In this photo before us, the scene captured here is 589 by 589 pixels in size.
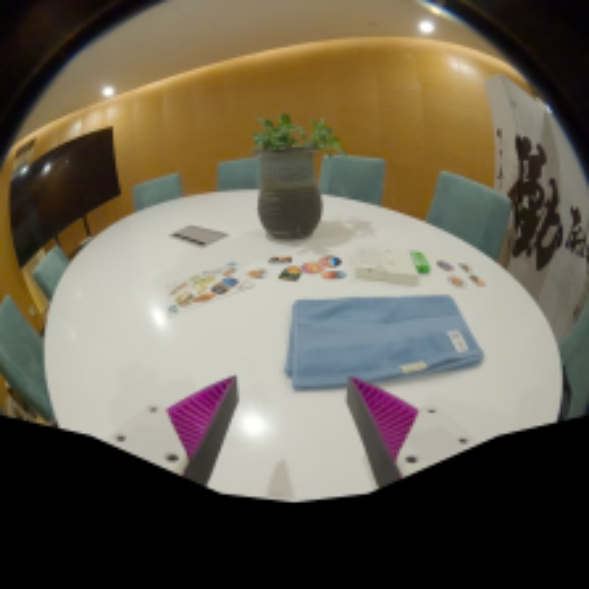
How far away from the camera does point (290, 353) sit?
34.6 centimetres

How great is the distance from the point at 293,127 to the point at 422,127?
7.149 feet

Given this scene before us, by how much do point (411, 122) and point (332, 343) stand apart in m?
2.61

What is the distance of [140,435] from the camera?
0.219 ft

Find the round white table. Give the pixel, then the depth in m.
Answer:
[132, 329], 0.413 m

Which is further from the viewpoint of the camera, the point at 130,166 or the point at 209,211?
the point at 130,166

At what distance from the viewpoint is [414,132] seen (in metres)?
1.74

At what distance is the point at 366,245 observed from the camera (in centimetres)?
65.5

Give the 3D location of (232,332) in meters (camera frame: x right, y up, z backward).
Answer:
(-0.112, -0.070, -0.402)

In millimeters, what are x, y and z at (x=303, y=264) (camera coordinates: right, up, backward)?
(22, 75, -584)

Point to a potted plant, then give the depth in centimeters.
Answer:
(290, 174), 57.3 centimeters

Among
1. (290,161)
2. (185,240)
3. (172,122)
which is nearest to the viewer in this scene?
(290,161)

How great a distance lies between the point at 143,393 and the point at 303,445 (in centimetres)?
26.8

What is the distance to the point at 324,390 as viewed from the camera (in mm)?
302

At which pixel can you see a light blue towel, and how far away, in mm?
(385, 337), 345 mm

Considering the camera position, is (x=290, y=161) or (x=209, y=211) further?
(x=209, y=211)

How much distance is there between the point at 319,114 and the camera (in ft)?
7.17

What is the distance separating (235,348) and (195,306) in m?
0.16

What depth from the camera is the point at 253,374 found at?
0.33 meters

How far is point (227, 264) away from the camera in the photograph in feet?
2.01

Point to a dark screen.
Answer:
[67, 180]
